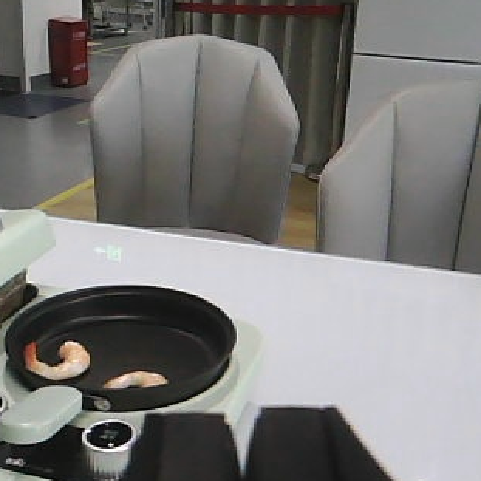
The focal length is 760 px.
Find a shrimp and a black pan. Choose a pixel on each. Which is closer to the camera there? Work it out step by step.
Shrimp: pixel (76, 358), depth ~ 54.2 cm
Black pan: pixel (133, 327), depth ~ 61.0 cm
Compare the depths: 54.2 < 61.0
Closer to the camera: shrimp
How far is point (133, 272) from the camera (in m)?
0.861
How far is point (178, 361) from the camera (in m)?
0.563
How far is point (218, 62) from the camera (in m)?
1.829
